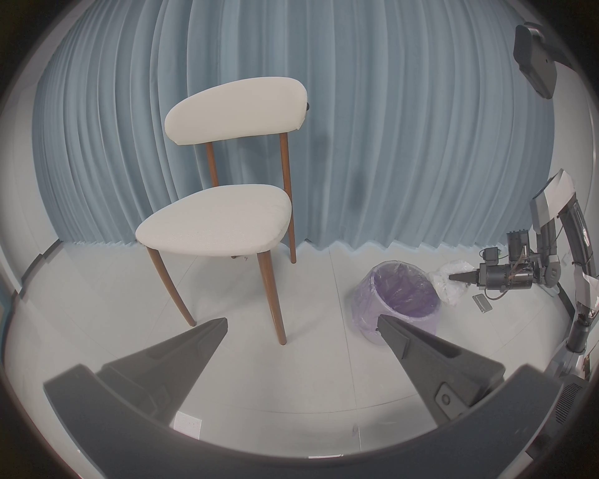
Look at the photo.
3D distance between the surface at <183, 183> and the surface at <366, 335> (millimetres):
1042
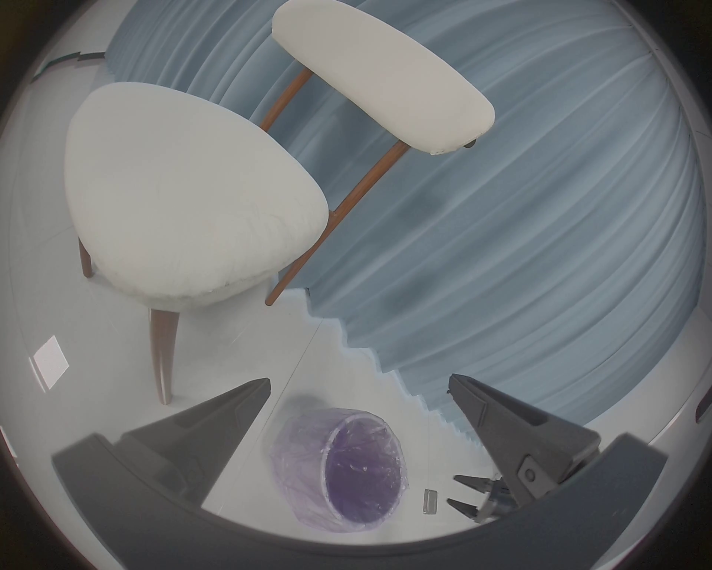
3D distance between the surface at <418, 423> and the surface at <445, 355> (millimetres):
385
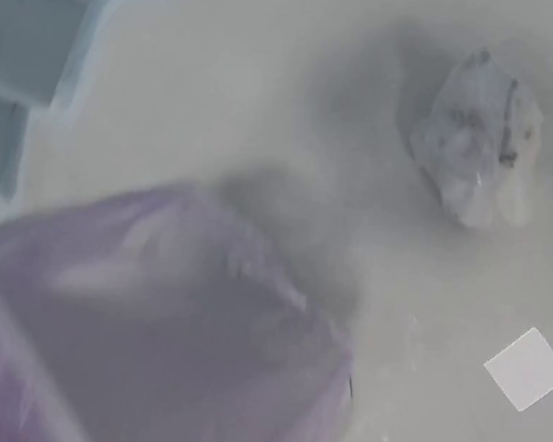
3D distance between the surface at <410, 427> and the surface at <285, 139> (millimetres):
271
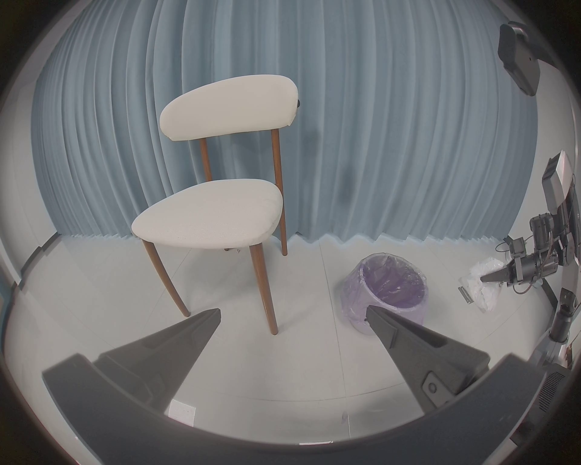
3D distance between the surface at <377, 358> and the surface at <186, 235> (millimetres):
680
